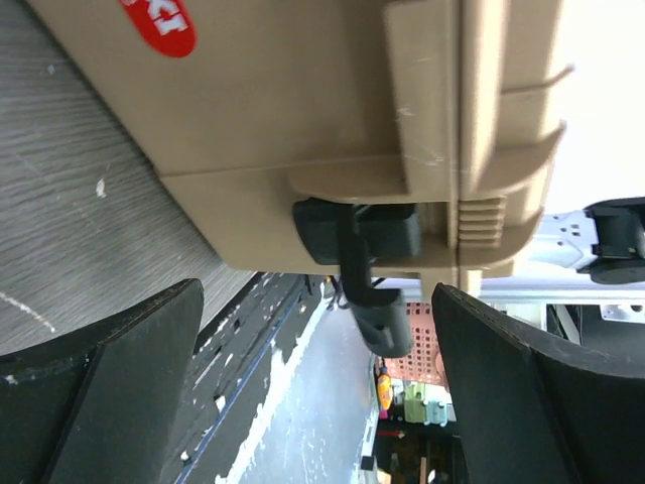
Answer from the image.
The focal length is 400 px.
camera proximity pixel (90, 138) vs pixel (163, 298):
Pixel (163, 298)
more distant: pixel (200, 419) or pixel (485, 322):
Pixel (200, 419)
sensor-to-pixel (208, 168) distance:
21.6cm
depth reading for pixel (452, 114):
13.6cm
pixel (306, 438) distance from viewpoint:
47.1cm
